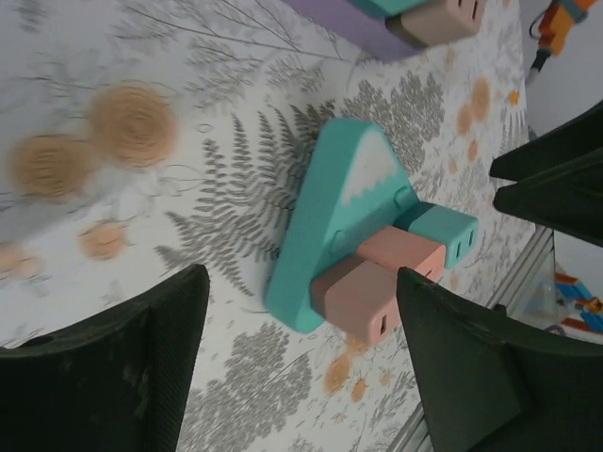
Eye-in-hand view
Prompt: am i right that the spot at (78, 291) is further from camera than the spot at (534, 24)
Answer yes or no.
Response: no

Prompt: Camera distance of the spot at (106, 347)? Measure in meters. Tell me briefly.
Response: About 0.074 m.

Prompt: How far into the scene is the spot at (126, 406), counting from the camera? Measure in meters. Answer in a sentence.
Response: Its depth is about 0.082 m.

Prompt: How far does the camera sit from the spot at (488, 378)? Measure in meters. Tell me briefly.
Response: About 0.073 m.

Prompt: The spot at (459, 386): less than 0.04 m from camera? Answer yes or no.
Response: no

